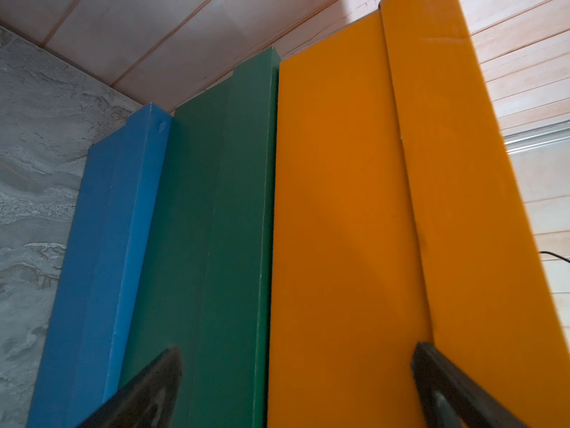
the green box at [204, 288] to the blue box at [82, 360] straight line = 0.123 m
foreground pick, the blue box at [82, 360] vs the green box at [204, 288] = The green box
